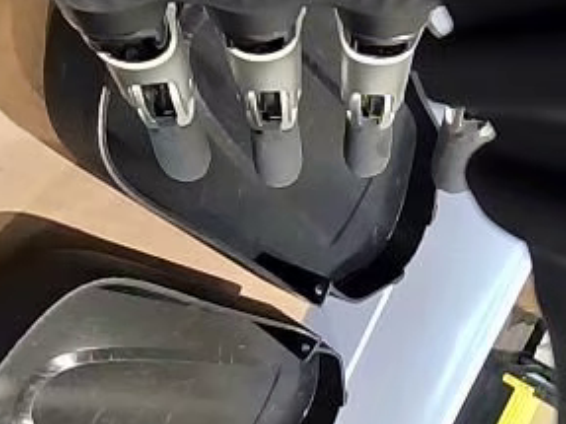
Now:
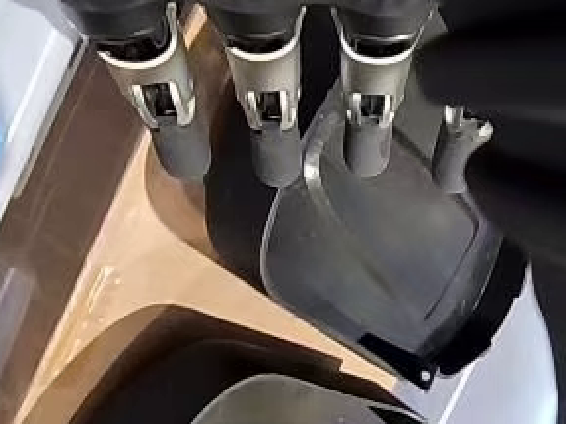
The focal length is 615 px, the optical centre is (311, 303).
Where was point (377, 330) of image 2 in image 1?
[275, 249]
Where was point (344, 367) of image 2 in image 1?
[243, 292]
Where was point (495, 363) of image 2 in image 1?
[413, 291]
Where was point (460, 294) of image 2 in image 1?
[371, 220]
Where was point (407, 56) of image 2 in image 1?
on the gripper
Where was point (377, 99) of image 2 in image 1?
on the gripper
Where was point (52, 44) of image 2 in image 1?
out of view
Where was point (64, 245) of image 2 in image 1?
out of view
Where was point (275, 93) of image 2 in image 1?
on the gripper
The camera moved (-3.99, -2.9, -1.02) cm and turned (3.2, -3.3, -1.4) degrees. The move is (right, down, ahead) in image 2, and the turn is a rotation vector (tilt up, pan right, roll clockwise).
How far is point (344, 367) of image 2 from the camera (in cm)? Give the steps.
In image 1: (243, 292)
Lens distortion: small
With the camera's turn undone = (243, 292) rotated by (-3.2, 3.3, 1.4) degrees = (279, 325)
Parallax in x = 279 - 344 = -65 px
Pixels from centre = 279 - 311 = -32 px
Depth = (focal length · move right - pixels from centre · move ahead) / parallax = (615 · (-3.99) - (-32) · (-1.02)) / (-65) = (-2453.85 - 32.64) / (-65) = -2486.49 / (-65) = 38.3 cm
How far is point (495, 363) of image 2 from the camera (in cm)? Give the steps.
In image 1: (413, 291)
Lens distortion: small
With the camera's turn undone = (413, 291) rotated by (-3.2, 3.3, 1.4) degrees = (450, 328)
Parallax in x = 450 - 495 = -45 px
Pixels from centre = 450 - 311 = 139 px
Depth = (focal length · move right - pixels from centre · move ahead) / parallax = (615 · (-3.99) - 139 · (-1.02)) / (-45) = (-2453.85 - (-141.78)) / (-45) = -2312.07 / (-45) = 51.4 cm
